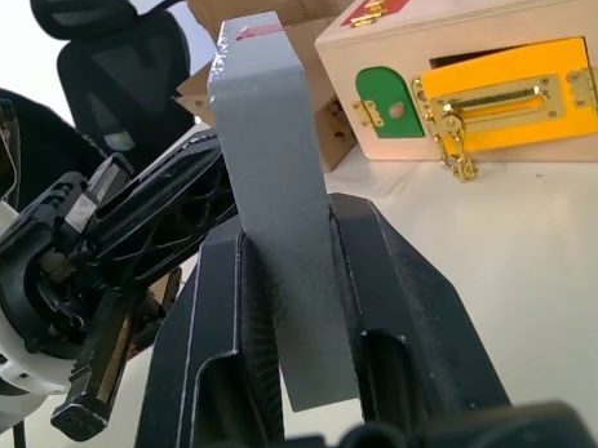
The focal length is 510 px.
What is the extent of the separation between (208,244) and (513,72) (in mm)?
312

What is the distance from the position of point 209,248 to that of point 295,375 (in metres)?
0.033

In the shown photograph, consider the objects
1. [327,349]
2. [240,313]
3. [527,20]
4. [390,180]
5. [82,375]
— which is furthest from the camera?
[390,180]

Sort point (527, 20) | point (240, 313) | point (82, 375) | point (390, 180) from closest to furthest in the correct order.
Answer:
point (240, 313) → point (82, 375) → point (527, 20) → point (390, 180)

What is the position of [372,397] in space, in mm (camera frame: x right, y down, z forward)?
(9, 22, 67)

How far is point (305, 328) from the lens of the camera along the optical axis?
0.094 metres

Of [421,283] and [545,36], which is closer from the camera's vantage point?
[421,283]

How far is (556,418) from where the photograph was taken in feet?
0.165

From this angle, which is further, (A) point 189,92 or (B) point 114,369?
(A) point 189,92

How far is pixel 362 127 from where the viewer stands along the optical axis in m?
0.456

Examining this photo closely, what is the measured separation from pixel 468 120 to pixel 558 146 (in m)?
0.063

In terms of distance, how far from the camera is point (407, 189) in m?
0.412

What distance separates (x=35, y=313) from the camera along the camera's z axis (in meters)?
0.155

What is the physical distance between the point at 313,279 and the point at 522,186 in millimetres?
321

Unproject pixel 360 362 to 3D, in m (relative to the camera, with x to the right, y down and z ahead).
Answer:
(0.008, 0.017, 0.067)

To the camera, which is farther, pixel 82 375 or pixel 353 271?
pixel 82 375

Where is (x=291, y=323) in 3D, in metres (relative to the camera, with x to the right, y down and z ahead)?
(-0.001, 0.018, 0.094)

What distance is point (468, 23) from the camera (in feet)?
1.111

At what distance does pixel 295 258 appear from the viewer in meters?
0.088

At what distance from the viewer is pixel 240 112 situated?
0.078 metres

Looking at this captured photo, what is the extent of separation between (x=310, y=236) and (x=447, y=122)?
1.049 feet

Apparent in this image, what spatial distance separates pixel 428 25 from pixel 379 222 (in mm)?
312

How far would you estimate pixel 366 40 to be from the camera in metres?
0.391
